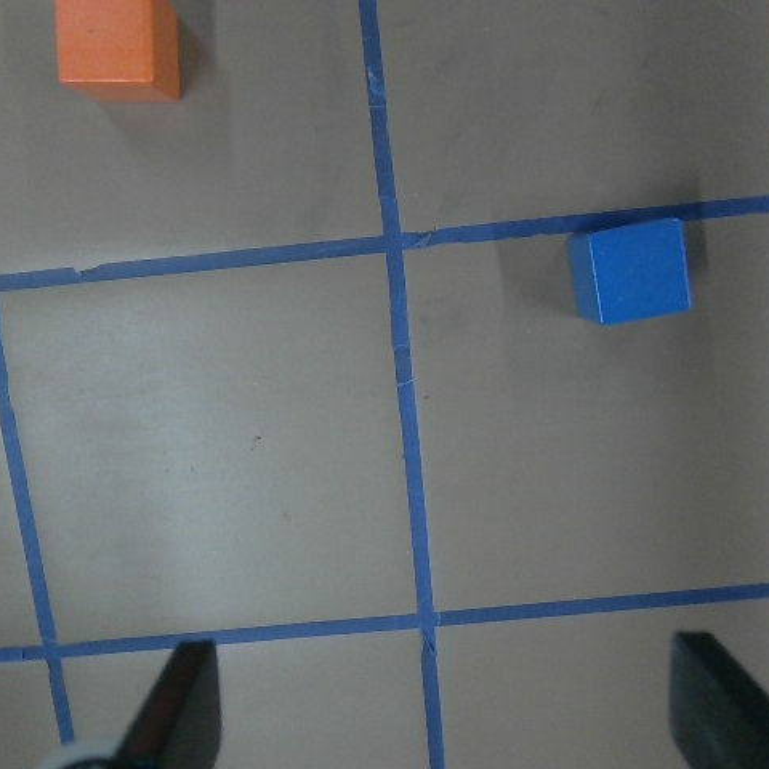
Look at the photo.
Prompt: Measured only along the gripper's pointing direction, how far away from the fingertips is the blue block located at x=628, y=271, in millimetres? Digits only.
Response: 238

Prompt: In the gripper's frame of reference, is the blue block located at x=628, y=271 up or down from the jaws' axis, and how much, in millimetres?
Response: 96 up

Prompt: In the photo, does the blue block located at x=628, y=271 appear to the left of the hand? Write 1 for yes and 0 for no.
Response: 0

